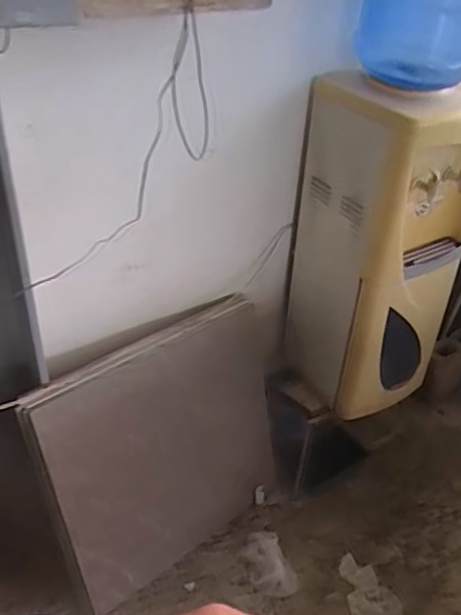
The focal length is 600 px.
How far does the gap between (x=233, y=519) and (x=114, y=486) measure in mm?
442

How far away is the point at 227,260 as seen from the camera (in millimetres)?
1379

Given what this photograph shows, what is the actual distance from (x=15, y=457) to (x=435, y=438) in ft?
4.02

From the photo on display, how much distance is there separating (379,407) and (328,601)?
0.49 metres

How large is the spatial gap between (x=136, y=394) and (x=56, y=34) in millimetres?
762

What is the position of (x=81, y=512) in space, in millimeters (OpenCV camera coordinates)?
(-311, 428, 1256)

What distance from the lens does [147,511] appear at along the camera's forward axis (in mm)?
1349

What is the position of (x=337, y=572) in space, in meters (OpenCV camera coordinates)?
(0.273, 0.672, 1.507)

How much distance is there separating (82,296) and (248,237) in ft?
1.29

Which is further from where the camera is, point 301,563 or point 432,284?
point 301,563

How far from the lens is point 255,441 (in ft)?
5.28

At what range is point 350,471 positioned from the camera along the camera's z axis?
170.7 cm

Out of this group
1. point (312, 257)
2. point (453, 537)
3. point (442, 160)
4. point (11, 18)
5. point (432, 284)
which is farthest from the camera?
point (453, 537)

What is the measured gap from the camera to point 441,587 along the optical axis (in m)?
1.50

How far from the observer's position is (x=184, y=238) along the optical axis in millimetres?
1230

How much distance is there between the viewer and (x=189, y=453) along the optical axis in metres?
1.41

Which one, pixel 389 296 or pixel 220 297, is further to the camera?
pixel 220 297

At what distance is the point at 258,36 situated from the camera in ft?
3.13

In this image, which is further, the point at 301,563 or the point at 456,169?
the point at 301,563

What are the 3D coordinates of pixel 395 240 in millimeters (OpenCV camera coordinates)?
(323, -131, 1158)

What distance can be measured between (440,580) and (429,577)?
28 mm

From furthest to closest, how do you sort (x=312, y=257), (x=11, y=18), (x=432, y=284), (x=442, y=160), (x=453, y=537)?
(x=453, y=537)
(x=312, y=257)
(x=432, y=284)
(x=442, y=160)
(x=11, y=18)

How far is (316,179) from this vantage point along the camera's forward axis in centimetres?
126.1
